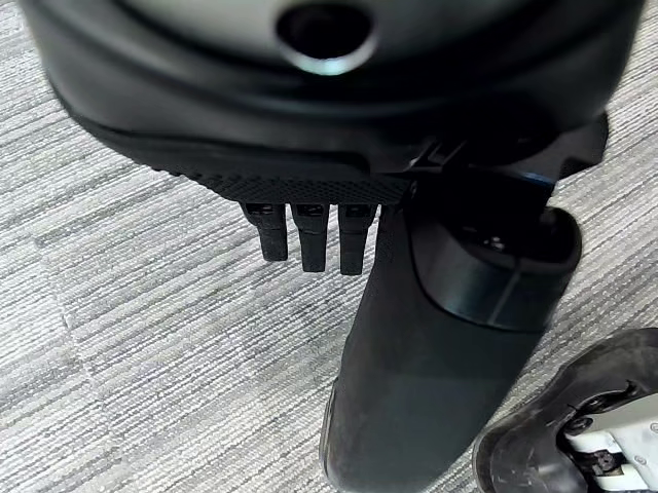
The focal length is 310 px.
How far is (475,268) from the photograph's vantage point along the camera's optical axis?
5.5cm

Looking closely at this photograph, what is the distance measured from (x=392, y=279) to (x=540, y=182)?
1.38 inches

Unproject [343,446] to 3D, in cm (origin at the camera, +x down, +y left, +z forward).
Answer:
(5.8, 0.0, 9.7)

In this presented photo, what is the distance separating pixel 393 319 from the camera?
0.07 m

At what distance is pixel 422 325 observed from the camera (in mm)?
65

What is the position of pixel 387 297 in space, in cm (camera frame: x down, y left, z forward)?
(0.9, -1.0, 7.3)

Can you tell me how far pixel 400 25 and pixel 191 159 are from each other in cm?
4.2

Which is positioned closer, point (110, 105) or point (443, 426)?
point (110, 105)

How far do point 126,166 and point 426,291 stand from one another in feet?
1.61

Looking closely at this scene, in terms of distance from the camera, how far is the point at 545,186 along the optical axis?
0.208ft

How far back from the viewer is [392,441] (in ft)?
0.28

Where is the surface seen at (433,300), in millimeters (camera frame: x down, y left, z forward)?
(8, -18, 62)

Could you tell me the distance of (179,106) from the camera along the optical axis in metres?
0.05

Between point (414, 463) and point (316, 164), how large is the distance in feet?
0.28

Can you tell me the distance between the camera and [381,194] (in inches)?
3.07

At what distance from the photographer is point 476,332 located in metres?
0.06

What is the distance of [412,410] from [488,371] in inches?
0.89

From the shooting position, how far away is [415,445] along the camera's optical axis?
84 millimetres

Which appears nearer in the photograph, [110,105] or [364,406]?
[110,105]

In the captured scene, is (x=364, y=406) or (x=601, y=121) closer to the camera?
(x=601, y=121)
